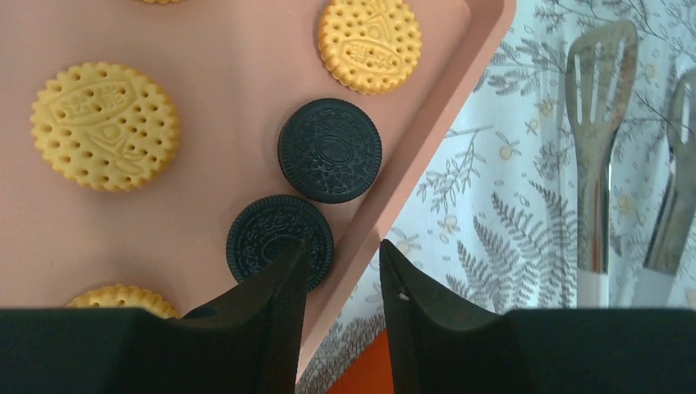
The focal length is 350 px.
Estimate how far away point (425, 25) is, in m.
0.17
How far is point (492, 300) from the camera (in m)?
0.21
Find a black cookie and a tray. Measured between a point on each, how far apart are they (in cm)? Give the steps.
Black cookie: at (329, 143), depth ≈ 14.5 cm
Tray: at (226, 51), depth ≈ 14.5 cm
Offset in the image plane ≈ 5.8 cm
Depth offset = 14.5 − 14.5 = 0.0 cm
Total distance = √(offset in the image plane² + depth offset²) = √(5.8² + 0.0²) = 5.8 cm
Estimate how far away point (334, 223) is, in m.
0.16
